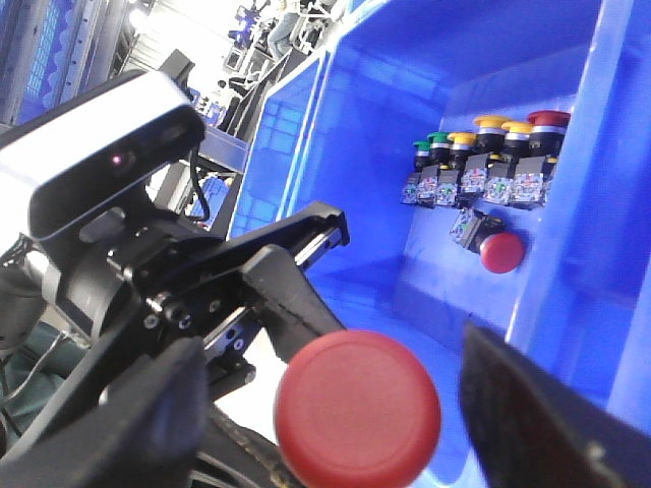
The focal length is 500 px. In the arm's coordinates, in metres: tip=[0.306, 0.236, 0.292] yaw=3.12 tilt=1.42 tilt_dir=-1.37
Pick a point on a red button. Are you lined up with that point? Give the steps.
Red button: at (358, 419)
Where the gripper would land, going straight down: (337, 370)
Error right in the picture ≈ -0.002 m
Error up in the picture ≈ -0.010 m
Picture right, in the arm's axes = (cos(yaw), sin(yaw)) = (cos(3.12), sin(3.12)) = (-1.000, 0.022)
Picture up, in the arm's axes = (-sin(yaw), cos(yaw)) = (-0.022, -1.000)
Move = error right × picture right + error up × picture up = -0.002 × (-1.000, 0.022) + (-0.010) × (-0.022, -1.000) = (0.002, 0.010) m
Target = tip + move = (0.306, 0.236) + (0.002, 0.010) = (0.308, 0.246) m
Length of the move = √(0.002² + 0.010²) = 0.010 m
Lined up (within 0.02 m)? 0.010 < 0.02, so yes
